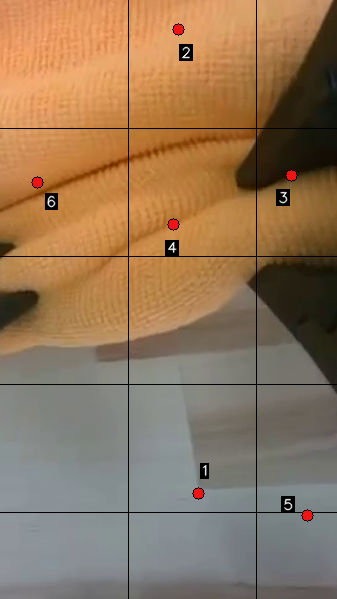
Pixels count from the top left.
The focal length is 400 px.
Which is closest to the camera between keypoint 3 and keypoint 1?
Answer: keypoint 3
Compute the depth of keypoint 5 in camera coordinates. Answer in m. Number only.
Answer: 0.105
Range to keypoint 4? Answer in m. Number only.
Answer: 0.097
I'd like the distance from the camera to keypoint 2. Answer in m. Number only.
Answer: 0.097
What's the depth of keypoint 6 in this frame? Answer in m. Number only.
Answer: 0.106
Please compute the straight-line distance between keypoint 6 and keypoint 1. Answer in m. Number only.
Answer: 0.093
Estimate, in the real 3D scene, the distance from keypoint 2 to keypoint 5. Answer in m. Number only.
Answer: 0.128
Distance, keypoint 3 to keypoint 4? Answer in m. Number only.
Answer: 0.030
